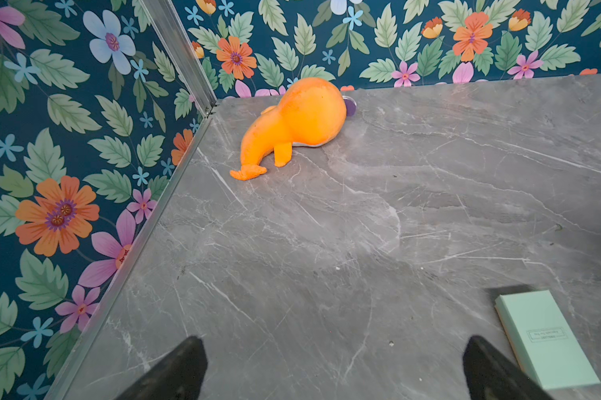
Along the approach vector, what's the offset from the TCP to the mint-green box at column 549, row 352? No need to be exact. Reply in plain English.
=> Along the tool axis, the mint-green box at column 549, row 352 sits beyond the tool tip by 10cm.
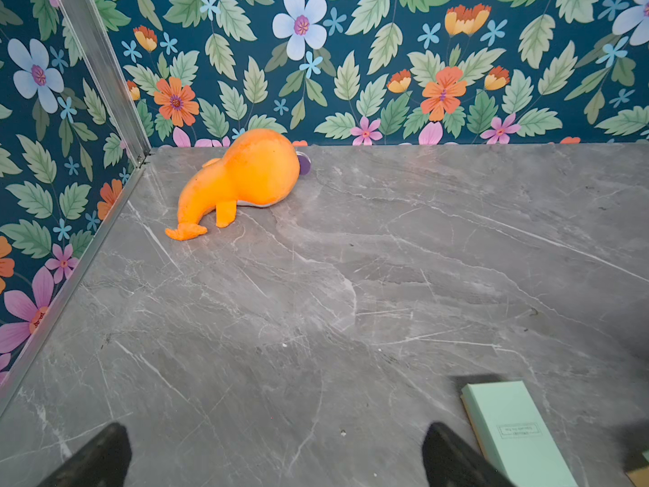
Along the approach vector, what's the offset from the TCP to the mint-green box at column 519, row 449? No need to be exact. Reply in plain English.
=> Along the tool axis, the mint-green box at column 519, row 449 sits beyond the tool tip by 10cm.
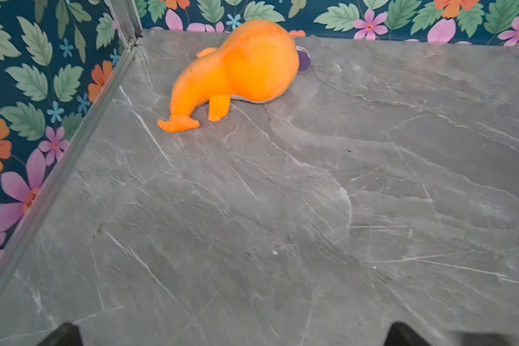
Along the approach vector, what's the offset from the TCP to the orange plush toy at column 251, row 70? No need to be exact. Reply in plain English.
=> Along the tool axis, the orange plush toy at column 251, row 70 sits beyond the tool tip by 38cm.
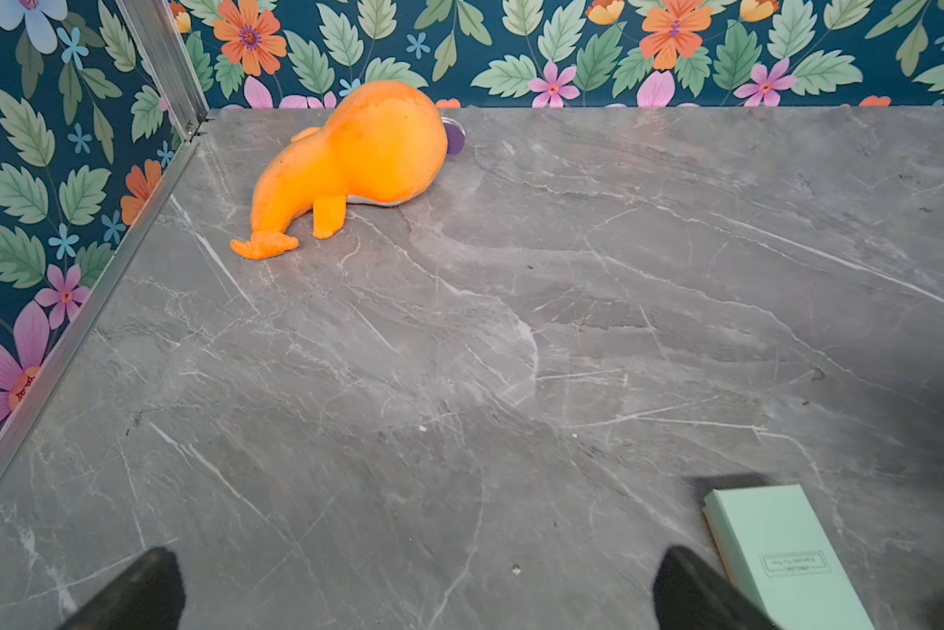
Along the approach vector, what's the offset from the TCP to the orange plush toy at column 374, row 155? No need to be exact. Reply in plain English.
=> Along the tool axis, the orange plush toy at column 374, row 155 sits beyond the tool tip by 38cm.
